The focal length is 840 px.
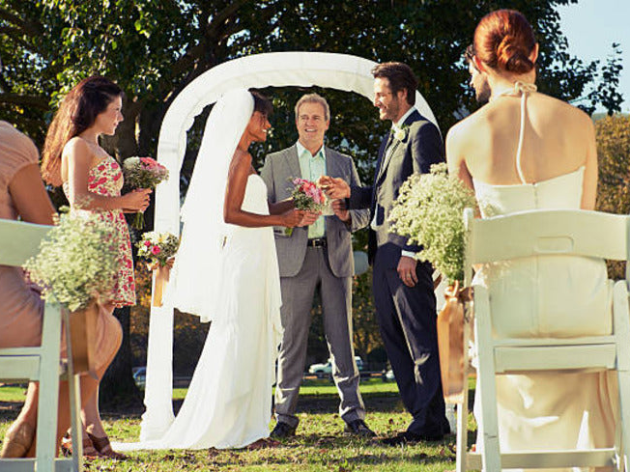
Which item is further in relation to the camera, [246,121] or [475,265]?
[246,121]

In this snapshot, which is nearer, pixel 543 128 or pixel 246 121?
pixel 543 128

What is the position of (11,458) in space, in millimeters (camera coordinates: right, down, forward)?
(-1183, 869, 3240)

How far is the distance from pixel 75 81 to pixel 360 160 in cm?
499

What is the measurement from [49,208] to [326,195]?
3.37m

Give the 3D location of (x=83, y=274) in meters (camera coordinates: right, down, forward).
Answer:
(-0.84, 0.14, 3.02)

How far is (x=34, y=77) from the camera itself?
15198mm

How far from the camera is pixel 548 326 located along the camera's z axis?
3273 millimetres

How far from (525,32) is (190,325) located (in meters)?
30.2

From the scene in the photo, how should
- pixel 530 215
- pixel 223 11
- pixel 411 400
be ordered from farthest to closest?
pixel 223 11, pixel 411 400, pixel 530 215

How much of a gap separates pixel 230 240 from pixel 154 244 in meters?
0.59

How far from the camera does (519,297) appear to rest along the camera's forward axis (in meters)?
3.30

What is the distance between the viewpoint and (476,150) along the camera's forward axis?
3.60 m

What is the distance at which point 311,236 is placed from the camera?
702 cm

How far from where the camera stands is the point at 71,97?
18.5 feet

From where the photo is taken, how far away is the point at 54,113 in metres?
11.0

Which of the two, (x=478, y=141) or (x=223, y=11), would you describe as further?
(x=223, y=11)

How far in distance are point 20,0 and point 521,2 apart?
7939 millimetres

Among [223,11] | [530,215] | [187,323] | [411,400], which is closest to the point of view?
[530,215]

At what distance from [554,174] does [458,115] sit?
10.0 m

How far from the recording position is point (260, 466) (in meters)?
5.24

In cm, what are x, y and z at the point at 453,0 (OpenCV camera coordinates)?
(187, -318, 1131)

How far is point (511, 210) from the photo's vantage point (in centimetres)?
357
